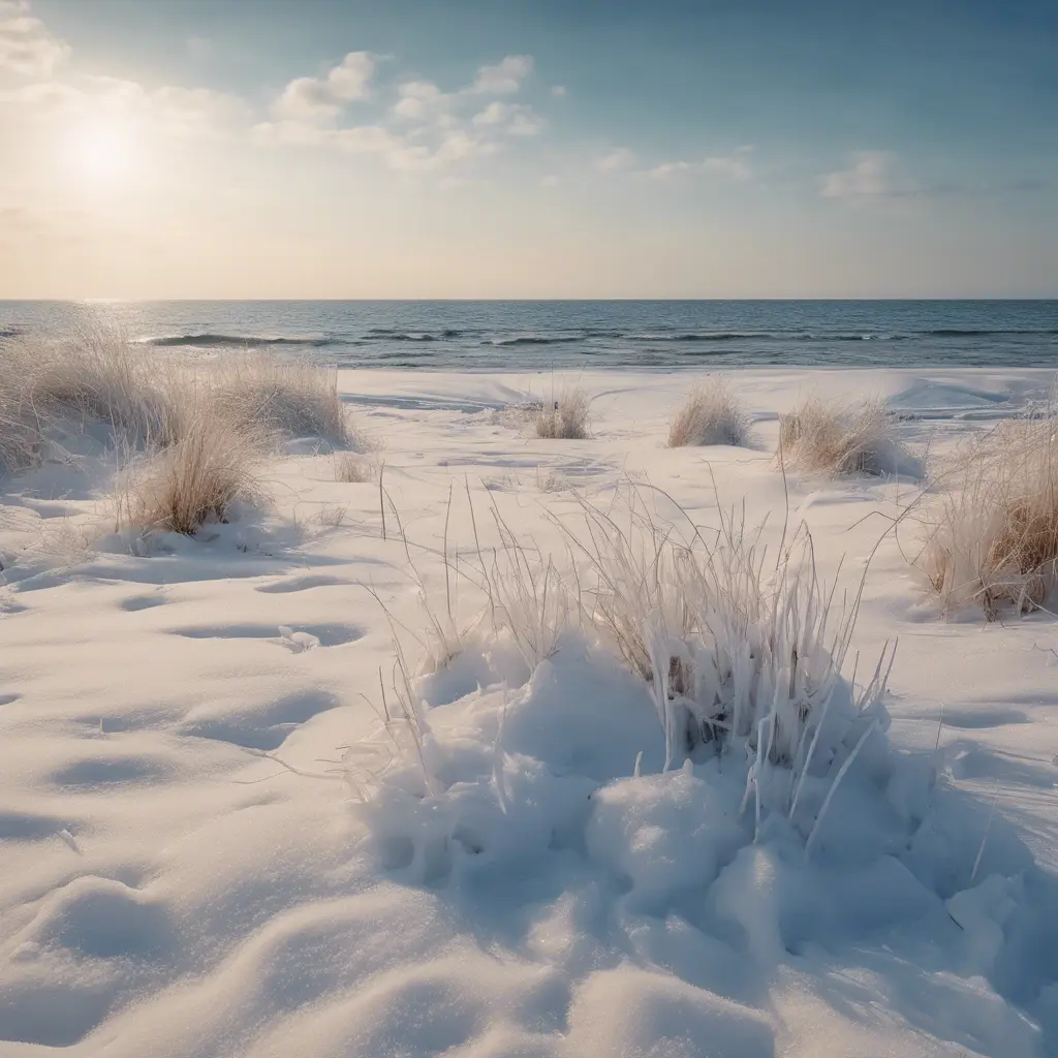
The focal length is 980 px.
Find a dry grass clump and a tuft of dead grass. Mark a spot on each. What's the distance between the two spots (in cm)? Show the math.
Dry grass clump: at (736, 649), depth ≈ 227.6 cm
Tuft of dead grass: at (193, 476), depth ≈ 380.8 cm
Gap in the image plane ≈ 184.8 cm
Depth gap = 380.8 - 227.6 = 153.2 cm
Total distance = √(gap in the image plane² + depth gap²) = √(184.8² + 153.2²) = 240.0 cm
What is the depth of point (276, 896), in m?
2.083
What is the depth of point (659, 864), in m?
2.080
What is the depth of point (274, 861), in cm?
212.9
